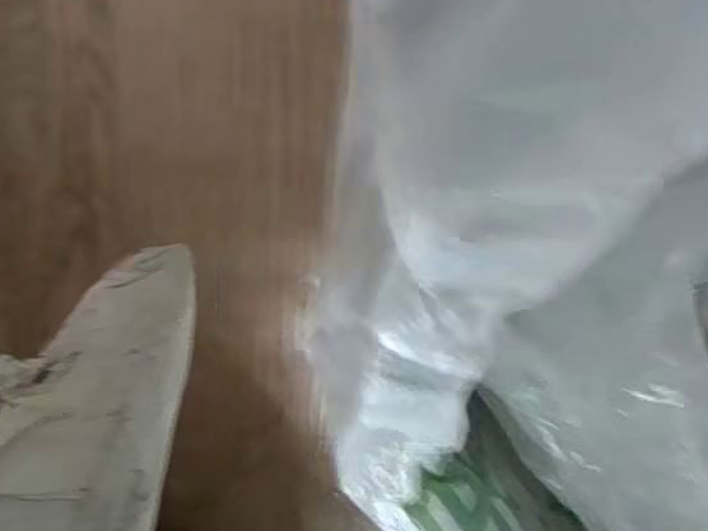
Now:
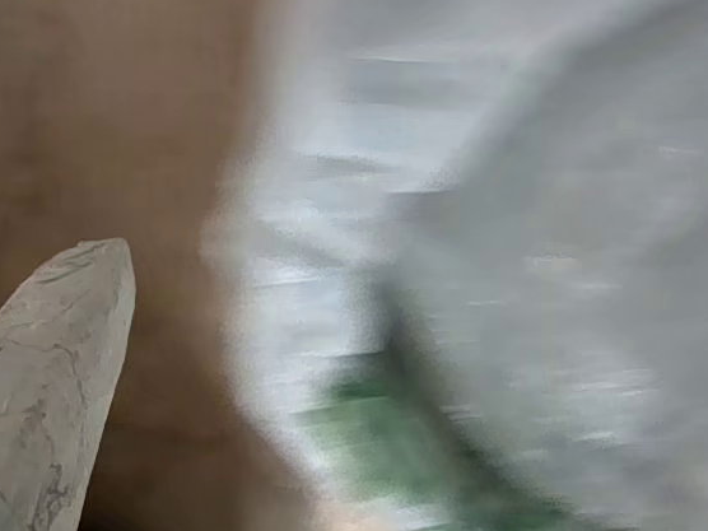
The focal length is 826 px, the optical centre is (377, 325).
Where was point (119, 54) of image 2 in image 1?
[159, 83]
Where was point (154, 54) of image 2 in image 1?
[194, 81]
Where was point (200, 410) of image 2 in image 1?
[257, 428]
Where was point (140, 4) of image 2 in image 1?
[178, 33]
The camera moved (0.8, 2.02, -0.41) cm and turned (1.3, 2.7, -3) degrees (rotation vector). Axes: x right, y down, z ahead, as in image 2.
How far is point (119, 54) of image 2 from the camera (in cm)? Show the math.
Same point in image 1: (159, 83)
Lens distortion: small
Corrected for the turn = (159, 83) rotated by (-1.3, -2.7, 3) degrees = (131, 88)
Shift in y = 88 − 54 = 34 px
Pixels from centre = 88 − 325 = -237 px
Depth = (focal length × move down − pixels from centre × move ahead) / shift = (826 × 2.02 − (-237) × (-0.41)) / 34 = (1668.52 − 97.17) / 34 = 1571.35 / 34 = 46.2 cm
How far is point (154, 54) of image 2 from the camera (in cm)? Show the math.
Same point in image 1: (194, 81)
Lens distortion: small
Corrected for the turn = (194, 81) rotated by (-1.3, -2.7, 3) degrees = (167, 88)
Shift in y = 88 − 54 = 34 px
Pixels from centre = 88 − 325 = -237 px
Depth = (focal length × move down − pixels from centre × move ahead) / shift = (826 × 2.02 − (-237) × (-0.41)) / 34 = (1668.52 − 97.17) / 34 = 1571.35 / 34 = 46.2 cm
